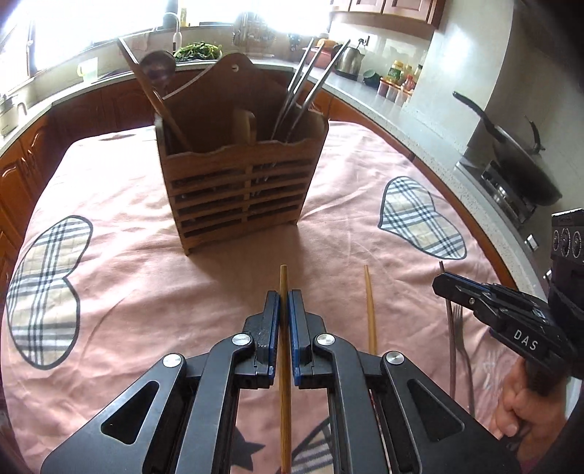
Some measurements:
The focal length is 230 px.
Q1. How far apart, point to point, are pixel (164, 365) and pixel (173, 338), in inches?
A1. ~4.9 in

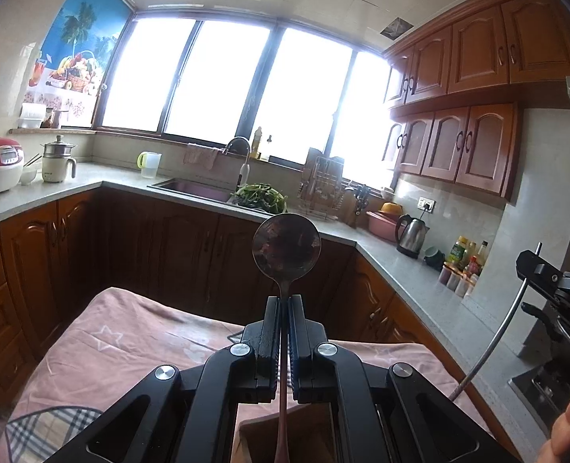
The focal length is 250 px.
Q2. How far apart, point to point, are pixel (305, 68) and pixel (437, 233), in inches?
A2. ~61.0 in

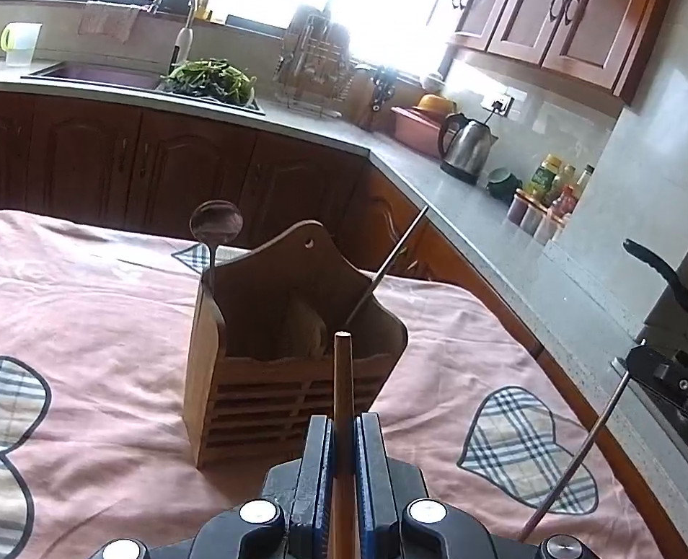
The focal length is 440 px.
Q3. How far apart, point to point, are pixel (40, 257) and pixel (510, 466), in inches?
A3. ~23.3 in

